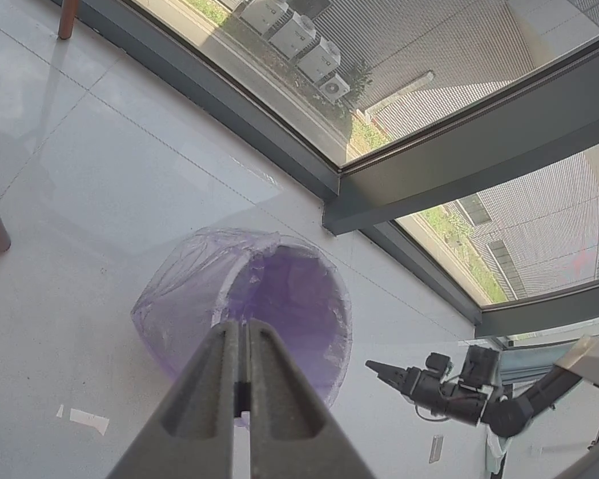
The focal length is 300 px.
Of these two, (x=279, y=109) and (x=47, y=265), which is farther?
(x=279, y=109)

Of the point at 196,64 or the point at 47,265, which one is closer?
the point at 47,265

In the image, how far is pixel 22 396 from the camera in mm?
287

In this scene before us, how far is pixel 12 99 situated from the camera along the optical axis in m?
0.300

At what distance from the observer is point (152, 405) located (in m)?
0.429

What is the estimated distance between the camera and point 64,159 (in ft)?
1.211

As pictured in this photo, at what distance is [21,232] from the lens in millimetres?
314

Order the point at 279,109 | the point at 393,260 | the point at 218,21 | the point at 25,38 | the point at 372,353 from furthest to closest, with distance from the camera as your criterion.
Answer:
the point at 393,260 → the point at 372,353 → the point at 279,109 → the point at 218,21 → the point at 25,38

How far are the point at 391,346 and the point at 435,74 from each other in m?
0.818

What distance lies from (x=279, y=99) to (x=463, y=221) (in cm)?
76.1

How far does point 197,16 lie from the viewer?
47.9cm

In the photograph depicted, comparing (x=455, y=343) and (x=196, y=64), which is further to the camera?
(x=455, y=343)

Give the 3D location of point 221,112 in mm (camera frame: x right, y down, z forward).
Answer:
(-168, -278, 601)

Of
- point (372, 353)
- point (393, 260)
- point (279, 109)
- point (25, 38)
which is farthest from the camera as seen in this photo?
point (393, 260)

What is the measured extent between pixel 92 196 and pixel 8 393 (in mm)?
330

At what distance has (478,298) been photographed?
160.4 cm

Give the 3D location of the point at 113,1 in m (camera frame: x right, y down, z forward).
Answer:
(-0.364, -0.477, 0.399)

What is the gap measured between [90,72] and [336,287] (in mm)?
571

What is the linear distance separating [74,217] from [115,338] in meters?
0.201

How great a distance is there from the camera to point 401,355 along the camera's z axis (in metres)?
1.041

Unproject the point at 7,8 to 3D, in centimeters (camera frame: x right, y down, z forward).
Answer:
(-53.4, -41.2, 26.8)

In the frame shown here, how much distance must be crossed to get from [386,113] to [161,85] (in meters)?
0.517

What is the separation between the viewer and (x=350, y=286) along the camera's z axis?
2.889 feet
